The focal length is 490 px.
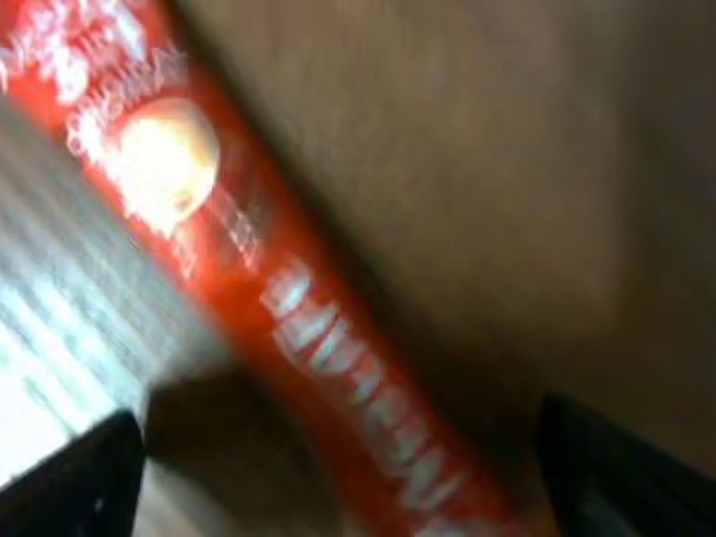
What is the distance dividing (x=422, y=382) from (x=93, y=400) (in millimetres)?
67

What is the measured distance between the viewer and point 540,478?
0.100m

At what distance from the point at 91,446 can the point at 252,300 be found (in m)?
0.036

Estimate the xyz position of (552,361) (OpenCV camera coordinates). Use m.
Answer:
(0.038, 0.018, 0.098)

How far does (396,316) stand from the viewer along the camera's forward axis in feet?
0.315

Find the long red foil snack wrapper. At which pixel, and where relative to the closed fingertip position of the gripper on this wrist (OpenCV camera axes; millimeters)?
(197,194), offset (-21, -47, -14)

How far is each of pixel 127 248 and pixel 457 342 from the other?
6.8cm

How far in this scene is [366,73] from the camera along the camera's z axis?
0.092 m

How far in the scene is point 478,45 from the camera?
9.2 centimetres

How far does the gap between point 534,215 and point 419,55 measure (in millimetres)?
37

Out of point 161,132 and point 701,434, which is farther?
point 701,434

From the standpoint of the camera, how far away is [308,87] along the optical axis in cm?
9.2

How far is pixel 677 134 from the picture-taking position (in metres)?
0.094

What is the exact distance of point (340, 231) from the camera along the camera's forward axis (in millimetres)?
94

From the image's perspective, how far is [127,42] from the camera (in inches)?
3.18

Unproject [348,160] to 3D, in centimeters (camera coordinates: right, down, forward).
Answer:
(-0.2, -2.1, 9.3)
